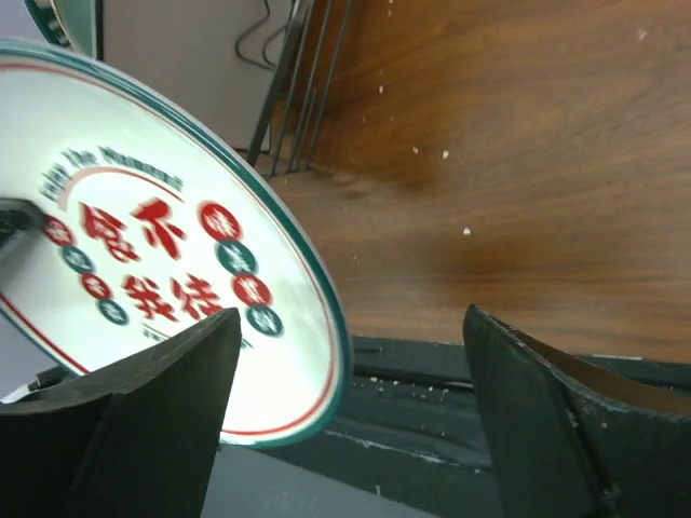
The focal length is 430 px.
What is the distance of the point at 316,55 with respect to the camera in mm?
403

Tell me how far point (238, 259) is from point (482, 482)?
291mm

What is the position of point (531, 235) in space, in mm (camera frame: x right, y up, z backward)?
(129, 22, -306)

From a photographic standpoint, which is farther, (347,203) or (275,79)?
(347,203)

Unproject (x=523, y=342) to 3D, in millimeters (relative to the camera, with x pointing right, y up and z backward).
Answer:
(43, -19, -107)

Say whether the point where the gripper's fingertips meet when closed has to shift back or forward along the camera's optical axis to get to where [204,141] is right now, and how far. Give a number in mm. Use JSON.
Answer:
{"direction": "back", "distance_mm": 29}

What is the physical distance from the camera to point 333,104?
400 millimetres

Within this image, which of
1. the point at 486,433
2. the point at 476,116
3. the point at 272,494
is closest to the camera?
the point at 486,433

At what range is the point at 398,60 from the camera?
35.7cm

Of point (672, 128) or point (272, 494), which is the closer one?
point (672, 128)

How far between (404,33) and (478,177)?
140 mm

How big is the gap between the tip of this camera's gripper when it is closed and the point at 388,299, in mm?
235

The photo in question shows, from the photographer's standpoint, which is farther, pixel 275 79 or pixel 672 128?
pixel 275 79

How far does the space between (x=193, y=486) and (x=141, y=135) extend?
10.4 centimetres

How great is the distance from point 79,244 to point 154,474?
13.8cm

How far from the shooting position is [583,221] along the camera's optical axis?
0.29 metres

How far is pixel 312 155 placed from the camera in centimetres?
41.9

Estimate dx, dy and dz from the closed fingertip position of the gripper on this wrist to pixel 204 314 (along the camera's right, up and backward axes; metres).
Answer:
(-0.065, -0.004, -0.039)

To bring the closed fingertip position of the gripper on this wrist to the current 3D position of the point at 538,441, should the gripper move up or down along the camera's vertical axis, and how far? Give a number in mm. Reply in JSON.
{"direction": "down", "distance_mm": 20}

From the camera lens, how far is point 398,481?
38.1 cm

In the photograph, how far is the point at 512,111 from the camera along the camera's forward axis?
30.7cm

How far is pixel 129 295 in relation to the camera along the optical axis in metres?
0.20

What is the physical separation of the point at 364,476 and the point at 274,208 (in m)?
0.36

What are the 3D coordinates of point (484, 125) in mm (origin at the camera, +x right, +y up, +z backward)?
(98, 106, -320)

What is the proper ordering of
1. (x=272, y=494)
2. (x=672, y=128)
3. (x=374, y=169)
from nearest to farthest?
(x=672, y=128) → (x=374, y=169) → (x=272, y=494)

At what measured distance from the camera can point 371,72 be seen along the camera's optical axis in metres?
0.37

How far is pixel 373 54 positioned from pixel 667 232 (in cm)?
26.7
